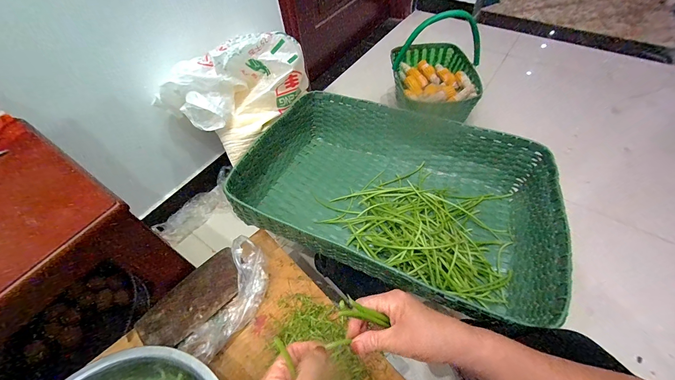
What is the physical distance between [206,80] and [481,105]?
5.168ft

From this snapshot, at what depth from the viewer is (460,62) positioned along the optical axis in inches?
42.67

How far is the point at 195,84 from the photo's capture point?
2.304ft

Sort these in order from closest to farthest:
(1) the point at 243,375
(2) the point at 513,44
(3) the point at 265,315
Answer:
(1) the point at 243,375 → (3) the point at 265,315 → (2) the point at 513,44

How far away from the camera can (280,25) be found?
0.933 m

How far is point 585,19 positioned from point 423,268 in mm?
1799

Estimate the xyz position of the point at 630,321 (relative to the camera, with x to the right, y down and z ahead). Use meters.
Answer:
(0.703, 0.315, 0.687)

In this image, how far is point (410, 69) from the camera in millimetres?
1103

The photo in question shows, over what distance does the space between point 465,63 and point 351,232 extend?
0.835 meters

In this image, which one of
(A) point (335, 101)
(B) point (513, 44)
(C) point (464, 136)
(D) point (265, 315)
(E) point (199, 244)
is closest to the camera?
(D) point (265, 315)

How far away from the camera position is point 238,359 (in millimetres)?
491

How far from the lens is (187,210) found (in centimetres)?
94.1

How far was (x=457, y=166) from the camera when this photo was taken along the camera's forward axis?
767 millimetres

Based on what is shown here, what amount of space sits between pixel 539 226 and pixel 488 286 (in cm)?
15.8

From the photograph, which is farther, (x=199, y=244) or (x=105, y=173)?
(x=199, y=244)

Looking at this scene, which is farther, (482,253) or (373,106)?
(373,106)

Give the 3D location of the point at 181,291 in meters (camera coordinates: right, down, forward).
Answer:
(-0.309, 0.201, 0.566)

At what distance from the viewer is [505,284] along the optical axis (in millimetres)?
583

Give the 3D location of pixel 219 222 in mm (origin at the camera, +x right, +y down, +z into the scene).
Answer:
(-403, 113, 979)

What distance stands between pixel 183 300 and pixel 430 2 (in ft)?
5.889

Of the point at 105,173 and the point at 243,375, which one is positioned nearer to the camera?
the point at 243,375

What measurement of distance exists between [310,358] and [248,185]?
46.3cm

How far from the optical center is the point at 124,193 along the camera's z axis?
0.789m
